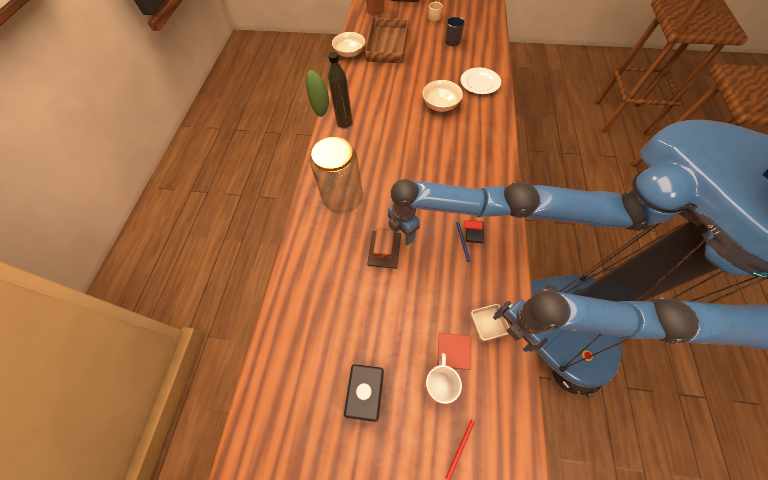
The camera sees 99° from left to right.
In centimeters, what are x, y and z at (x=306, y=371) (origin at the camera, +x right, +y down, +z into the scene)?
(-22.2, 37.6, 93.6)

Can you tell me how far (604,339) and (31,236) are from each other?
118.06 inches

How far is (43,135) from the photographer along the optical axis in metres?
1.75

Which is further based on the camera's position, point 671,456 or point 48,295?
point 671,456

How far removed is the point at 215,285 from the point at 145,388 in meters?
0.66

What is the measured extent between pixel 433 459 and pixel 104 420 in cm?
141.0

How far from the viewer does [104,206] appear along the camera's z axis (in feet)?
7.01

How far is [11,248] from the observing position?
1659 mm

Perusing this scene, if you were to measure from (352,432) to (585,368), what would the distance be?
48.63 inches

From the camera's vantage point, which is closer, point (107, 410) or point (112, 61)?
point (107, 410)

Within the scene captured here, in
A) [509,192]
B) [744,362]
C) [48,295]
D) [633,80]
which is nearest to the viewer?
[509,192]

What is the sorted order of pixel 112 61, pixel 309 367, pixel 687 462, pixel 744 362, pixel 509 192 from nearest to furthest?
pixel 509 192 → pixel 309 367 → pixel 687 462 → pixel 744 362 → pixel 112 61

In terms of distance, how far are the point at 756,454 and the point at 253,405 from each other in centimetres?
234.9

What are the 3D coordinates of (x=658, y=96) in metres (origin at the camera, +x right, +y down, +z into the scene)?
(2.303, -1.204, 2.745)

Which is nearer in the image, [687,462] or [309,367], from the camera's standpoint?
[309,367]

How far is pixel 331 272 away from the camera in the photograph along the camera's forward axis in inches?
42.33

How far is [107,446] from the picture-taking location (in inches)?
54.75

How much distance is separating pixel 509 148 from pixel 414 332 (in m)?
0.82

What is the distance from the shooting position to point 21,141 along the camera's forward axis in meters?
1.66

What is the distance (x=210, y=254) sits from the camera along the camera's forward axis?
2.17 meters

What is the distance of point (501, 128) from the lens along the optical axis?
4.433ft

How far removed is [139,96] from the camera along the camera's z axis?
232.3cm

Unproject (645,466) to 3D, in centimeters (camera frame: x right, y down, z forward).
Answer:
(126.2, 109.3, 157.9)
